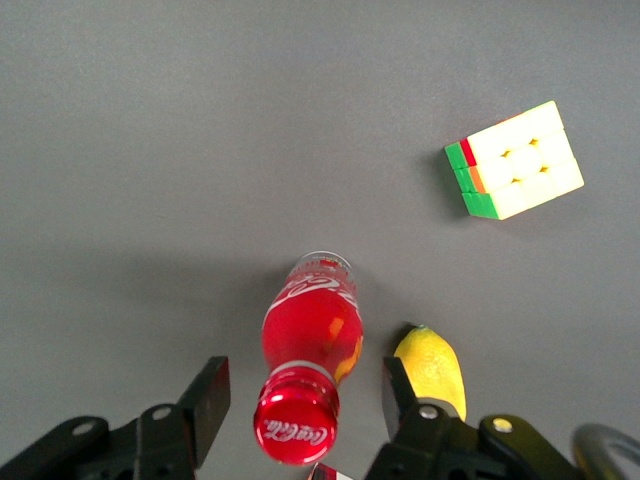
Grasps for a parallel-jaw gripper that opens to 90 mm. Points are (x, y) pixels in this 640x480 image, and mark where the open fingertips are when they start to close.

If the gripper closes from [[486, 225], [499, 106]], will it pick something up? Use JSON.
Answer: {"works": true}

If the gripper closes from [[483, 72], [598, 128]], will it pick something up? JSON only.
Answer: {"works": false, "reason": "slips"}

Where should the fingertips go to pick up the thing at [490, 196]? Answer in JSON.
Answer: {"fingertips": [[481, 108], [520, 221]]}

